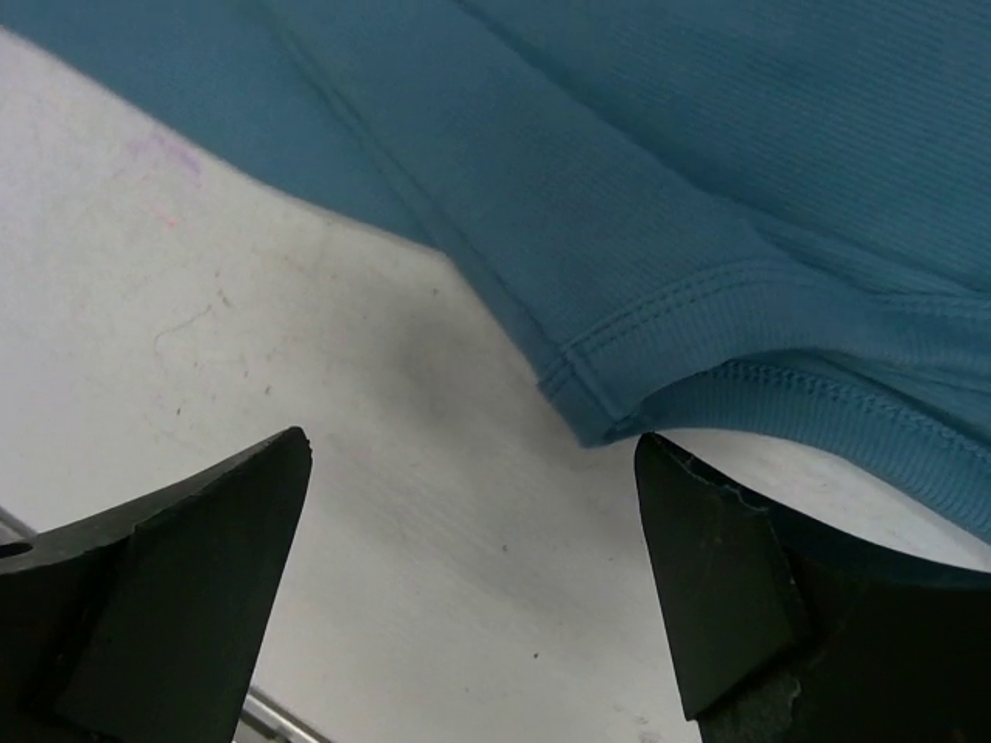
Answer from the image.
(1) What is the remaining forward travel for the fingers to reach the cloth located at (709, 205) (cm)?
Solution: 3.6 cm
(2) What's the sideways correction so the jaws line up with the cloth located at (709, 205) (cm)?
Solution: 5.5 cm right
